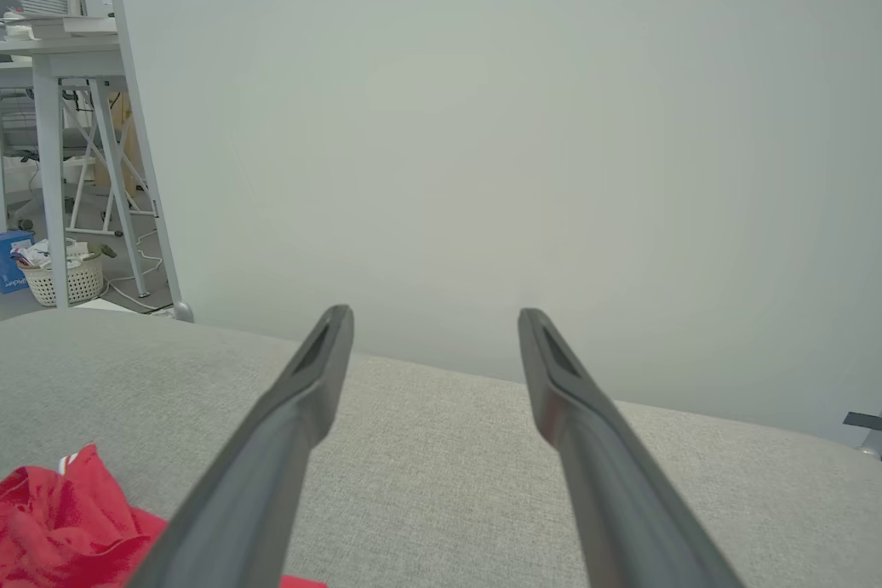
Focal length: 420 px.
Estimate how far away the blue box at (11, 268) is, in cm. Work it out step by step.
True size: about 22.0 cm
Endpoints: (3, 233), (16, 289)
Size in pixels = sqrt((16 - 3)^2 + (289 - 233)^2) = 57 px
Depth = focal length * true size / size in pixels = 420 * 22.0 / 57 = 162.1 cm
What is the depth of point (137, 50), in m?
0.703
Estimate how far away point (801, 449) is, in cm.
38.2
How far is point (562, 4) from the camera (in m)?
0.477
